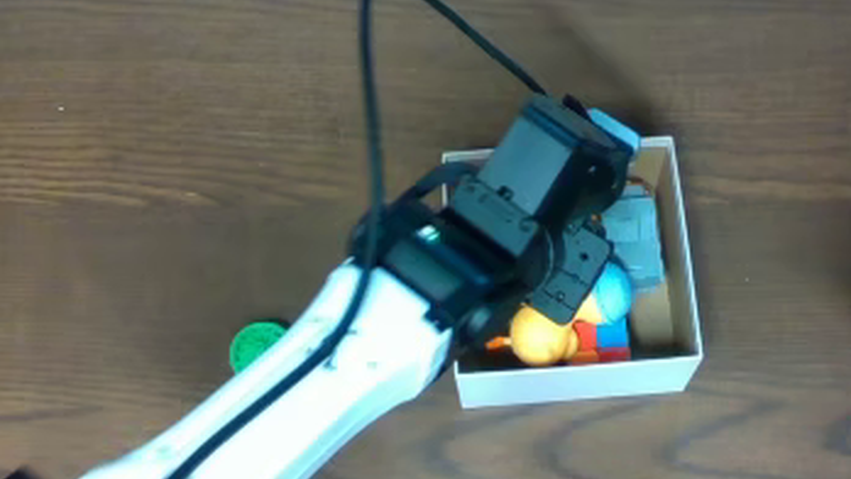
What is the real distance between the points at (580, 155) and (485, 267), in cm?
8.9
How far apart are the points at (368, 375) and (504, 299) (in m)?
0.089
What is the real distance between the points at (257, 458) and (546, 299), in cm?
29.8
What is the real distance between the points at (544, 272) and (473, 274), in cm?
12.5
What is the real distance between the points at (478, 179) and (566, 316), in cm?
15.7
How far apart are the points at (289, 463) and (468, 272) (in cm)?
13.2
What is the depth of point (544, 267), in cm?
65.5
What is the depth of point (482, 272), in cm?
54.3
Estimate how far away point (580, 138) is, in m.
0.572
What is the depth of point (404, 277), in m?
0.530
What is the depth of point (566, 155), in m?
0.570
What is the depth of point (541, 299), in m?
0.717
